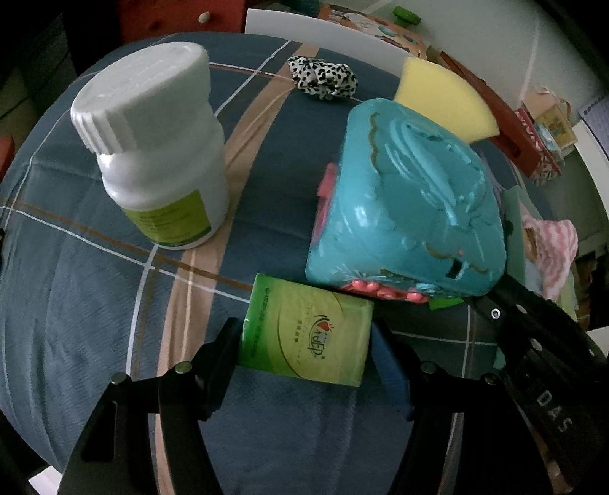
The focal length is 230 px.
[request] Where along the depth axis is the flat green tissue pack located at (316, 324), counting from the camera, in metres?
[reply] 0.107
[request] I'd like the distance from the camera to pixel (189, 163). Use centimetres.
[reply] 7.1
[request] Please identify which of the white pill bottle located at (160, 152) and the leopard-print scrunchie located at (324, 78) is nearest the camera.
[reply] white pill bottle
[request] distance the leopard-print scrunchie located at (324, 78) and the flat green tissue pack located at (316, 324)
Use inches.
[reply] 7.4
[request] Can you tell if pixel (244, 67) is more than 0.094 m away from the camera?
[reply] yes
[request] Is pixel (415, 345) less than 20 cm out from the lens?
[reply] yes
